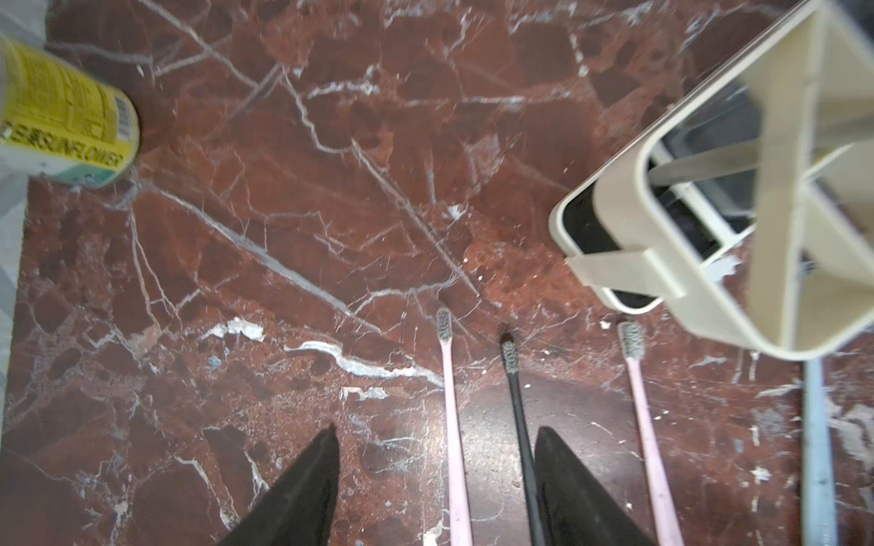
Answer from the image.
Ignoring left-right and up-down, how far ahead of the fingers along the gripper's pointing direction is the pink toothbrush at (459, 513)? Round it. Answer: Still 6 centimetres.
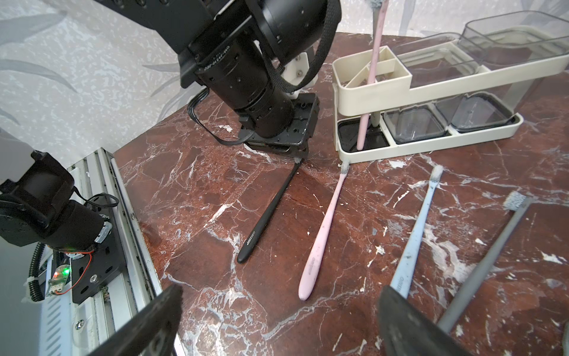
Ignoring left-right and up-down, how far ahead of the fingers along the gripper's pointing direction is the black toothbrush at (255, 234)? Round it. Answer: Still 14 centimetres.
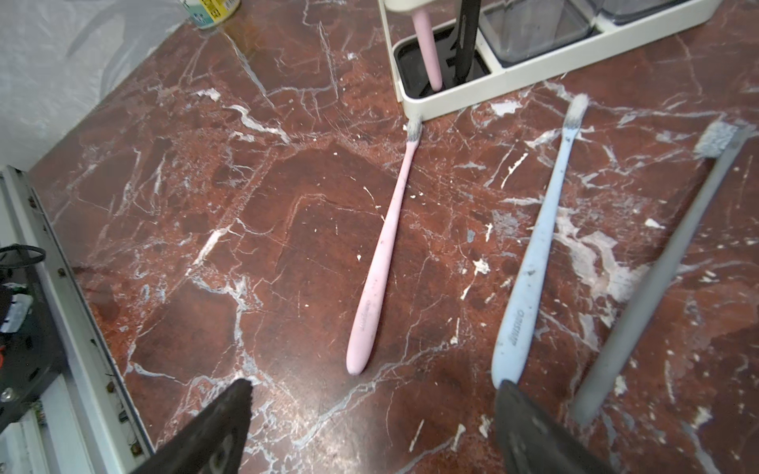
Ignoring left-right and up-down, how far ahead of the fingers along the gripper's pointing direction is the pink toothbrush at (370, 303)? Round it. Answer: Still 7 centimetres.
